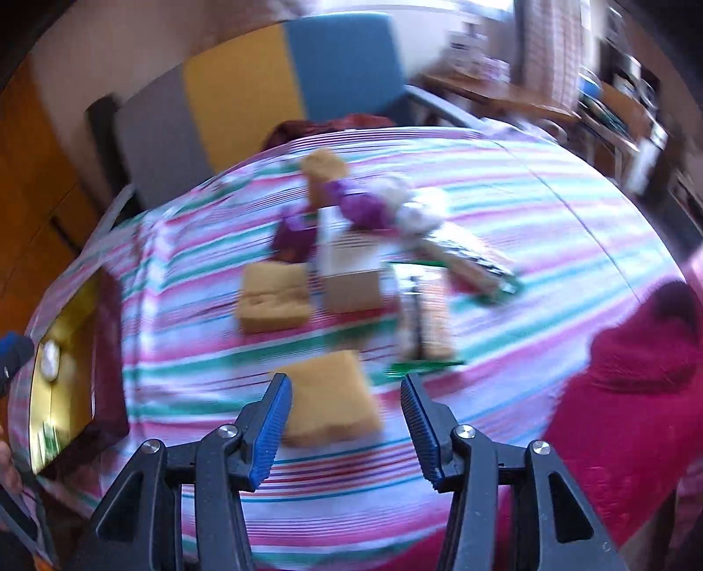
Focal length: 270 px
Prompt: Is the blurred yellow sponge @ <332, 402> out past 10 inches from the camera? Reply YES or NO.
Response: NO

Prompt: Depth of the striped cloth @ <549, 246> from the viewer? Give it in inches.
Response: I'd say 10.0 inches.

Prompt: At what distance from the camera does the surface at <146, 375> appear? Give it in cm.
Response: Maybe 22.8 centimeters.

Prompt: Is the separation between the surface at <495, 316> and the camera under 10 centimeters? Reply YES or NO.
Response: NO

